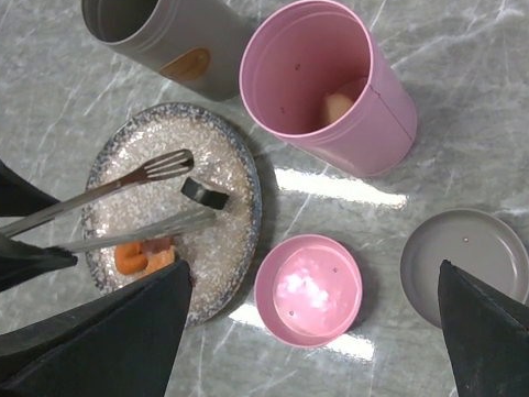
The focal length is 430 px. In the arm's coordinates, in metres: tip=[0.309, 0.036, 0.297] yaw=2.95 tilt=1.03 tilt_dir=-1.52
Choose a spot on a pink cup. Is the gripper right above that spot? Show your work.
Pink cup: pixel (379, 122)
Going straight down, the gripper lands at: (439, 268)
Gap right in the picture ~ -0.027 m
Gap up in the picture ~ 0.113 m
Picture right, in the arm's axes = (cos(yaw), sin(yaw)) = (cos(2.95), sin(2.95)) = (-0.982, 0.190)
Picture up, in the arm's axes = (-sin(yaw), cos(yaw)) = (-0.190, -0.982)
Move = gap right * picture right + gap up * picture up = -0.027 * (-0.982, 0.190) + 0.113 * (-0.190, -0.982) = (0.005, -0.116) m
Target = tip + move = (0.309, 0.036) + (0.005, -0.116) = (0.314, -0.080) m
Length of the move = sqrt(0.005**2 + (-0.116)**2) = 0.116 m
Lined up (within 0.02 m)? 0.116 >= 0.02, so no
